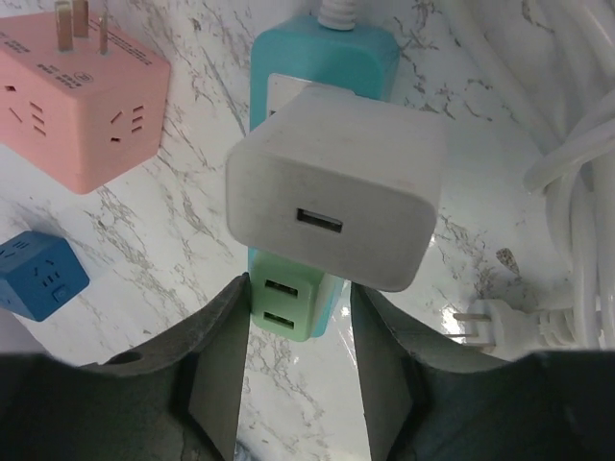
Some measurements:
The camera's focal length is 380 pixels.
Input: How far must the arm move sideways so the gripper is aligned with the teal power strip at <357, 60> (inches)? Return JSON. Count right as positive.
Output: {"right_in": 0.7}
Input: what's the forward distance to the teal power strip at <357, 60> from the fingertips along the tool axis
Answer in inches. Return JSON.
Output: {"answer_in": 1.2}
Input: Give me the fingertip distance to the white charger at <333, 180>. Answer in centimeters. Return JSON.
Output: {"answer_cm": 7.5}
